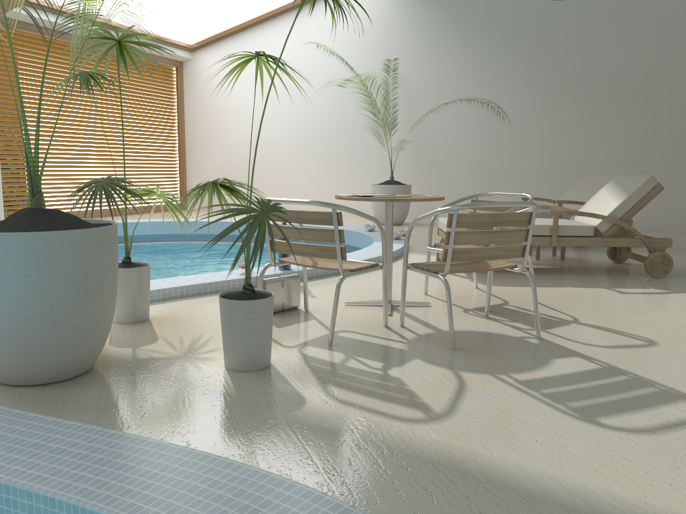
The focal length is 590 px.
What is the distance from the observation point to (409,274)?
16.7ft

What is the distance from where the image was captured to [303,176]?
11.3 meters

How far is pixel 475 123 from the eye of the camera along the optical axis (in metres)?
9.81

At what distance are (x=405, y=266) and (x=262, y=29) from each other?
362 inches

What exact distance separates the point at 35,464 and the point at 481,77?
9.31 metres

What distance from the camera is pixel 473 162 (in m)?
9.91

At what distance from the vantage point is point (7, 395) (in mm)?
2324

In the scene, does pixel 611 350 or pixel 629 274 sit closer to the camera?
pixel 611 350

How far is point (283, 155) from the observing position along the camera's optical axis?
447 inches

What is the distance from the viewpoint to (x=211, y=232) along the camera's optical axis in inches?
360

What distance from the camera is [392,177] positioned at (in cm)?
954

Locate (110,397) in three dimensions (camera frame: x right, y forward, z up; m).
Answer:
(-0.91, 2.32, -0.55)

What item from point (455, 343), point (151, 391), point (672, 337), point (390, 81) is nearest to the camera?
point (151, 391)

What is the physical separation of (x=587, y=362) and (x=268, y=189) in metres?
9.37

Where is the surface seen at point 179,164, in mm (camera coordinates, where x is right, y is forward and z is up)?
(-3361, 12240, 1912)

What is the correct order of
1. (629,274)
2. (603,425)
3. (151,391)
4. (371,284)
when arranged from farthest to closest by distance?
(629,274), (371,284), (151,391), (603,425)

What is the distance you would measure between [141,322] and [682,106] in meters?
8.36

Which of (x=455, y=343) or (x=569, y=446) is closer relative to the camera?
(x=569, y=446)

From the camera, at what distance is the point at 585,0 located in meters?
8.91

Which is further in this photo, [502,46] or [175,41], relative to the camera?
[175,41]

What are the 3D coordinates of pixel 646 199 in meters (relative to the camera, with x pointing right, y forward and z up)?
(2.56, 5.01, 0.48)

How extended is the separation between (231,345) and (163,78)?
10549 mm

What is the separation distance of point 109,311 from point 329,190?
867cm
